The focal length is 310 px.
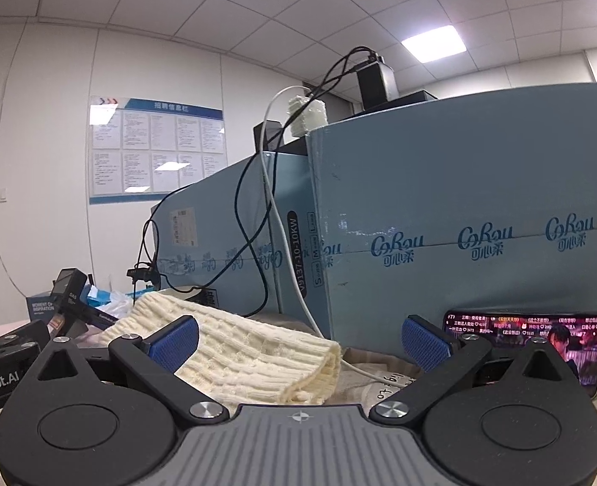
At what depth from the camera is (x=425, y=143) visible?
271 mm

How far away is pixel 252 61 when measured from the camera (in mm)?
2847

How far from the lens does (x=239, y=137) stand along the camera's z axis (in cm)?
272.3

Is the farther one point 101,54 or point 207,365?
point 101,54

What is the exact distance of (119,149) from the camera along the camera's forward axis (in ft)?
6.318

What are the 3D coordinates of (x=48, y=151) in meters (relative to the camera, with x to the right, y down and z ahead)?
(-1.641, -0.595, 1.527)

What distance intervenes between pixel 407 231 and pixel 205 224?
0.353 metres

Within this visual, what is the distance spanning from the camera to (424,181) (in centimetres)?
27.6

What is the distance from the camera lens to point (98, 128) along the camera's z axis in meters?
1.796

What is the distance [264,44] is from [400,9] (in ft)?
4.241

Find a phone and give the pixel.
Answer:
[563, 337]

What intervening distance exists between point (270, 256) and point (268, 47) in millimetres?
2935

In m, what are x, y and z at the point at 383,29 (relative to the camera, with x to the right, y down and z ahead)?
(0.789, -1.976, 2.374)

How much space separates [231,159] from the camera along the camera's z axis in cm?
264.5

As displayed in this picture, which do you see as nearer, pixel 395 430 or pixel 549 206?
pixel 395 430

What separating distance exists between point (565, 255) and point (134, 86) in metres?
2.632

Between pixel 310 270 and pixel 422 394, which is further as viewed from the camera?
pixel 310 270

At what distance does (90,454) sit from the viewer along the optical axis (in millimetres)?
36
